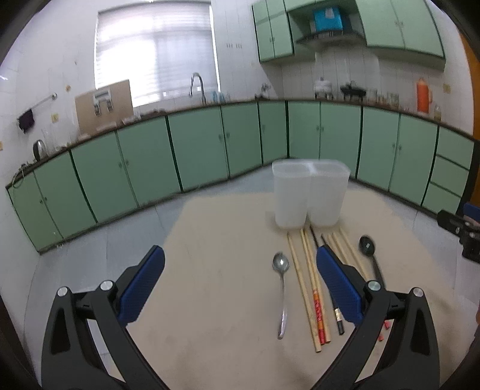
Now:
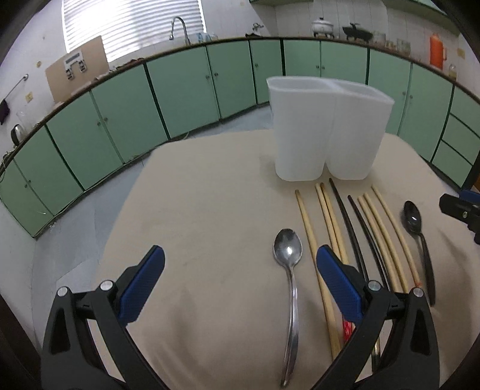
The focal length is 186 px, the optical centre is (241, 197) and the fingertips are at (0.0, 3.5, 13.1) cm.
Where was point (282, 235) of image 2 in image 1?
[278, 254]
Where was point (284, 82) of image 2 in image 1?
[283, 167]
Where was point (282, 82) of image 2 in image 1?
[281, 168]
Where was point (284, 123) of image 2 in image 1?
[281, 196]
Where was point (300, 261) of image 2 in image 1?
[288, 270]
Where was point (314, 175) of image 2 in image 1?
[300, 223]
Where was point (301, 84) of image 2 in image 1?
[293, 168]
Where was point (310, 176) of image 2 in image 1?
[297, 224]
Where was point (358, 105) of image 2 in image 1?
[324, 182]
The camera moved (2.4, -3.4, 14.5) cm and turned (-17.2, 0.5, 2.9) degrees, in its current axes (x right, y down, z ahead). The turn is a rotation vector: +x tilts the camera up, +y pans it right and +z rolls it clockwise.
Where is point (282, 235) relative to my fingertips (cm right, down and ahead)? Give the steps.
Same point in image 1: (278, 254)
Lens distortion: too large to triangulate
Estimated depth ≈ 17.8 cm
Right of the camera ≈ 4.1 cm
Down from the camera ≈ 3.8 cm
Offset = (right, down, depth) − fingertips = (4.1, 3.8, 17.8) − (0.0, 3.5, 13.1) = (4.1, 0.3, 4.7) cm
Between the fingers? no
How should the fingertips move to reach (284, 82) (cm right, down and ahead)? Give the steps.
Same point in image 1: (283, 167)
Lens distortion: too large to triangulate
Estimated depth ≈ 18.7 cm
Right of the camera ≈ 5.2 cm
Down from the camera ≈ -13.8 cm
Offset = (right, down, depth) − fingertips = (5.2, -13.8, 18.7) − (0.0, 3.5, 13.1) = (5.2, -17.3, 5.6) cm
Between the fingers? no
